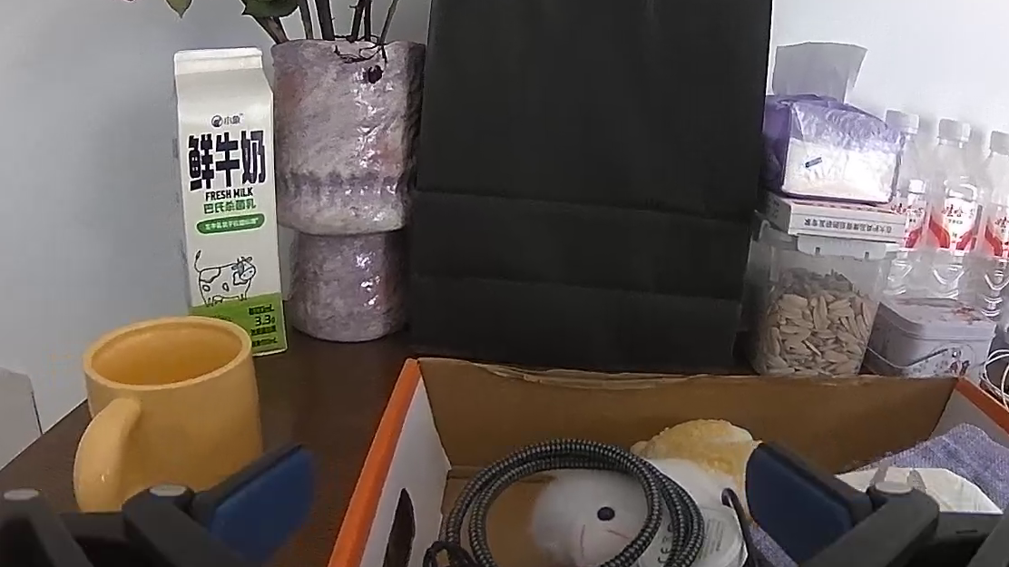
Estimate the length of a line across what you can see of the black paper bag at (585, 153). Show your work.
Actual size ~ 25.6 cm
Edges: (419, 138), (762, 170)
Apparent size = sqrt((762 - 419)**2 + (170 - 138)**2) = 344 px
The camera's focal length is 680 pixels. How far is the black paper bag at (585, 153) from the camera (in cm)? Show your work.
Distance = focal length * actual size / apparent size = 680 * 25.6 / 344 = 50.6 cm
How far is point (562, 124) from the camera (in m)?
0.49
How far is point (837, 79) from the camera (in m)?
0.46
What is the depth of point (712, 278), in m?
0.50
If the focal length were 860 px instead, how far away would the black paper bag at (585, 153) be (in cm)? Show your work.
Distance = focal length * actual size / apparent size = 860 * 25.6 / 344 = 64.0 cm
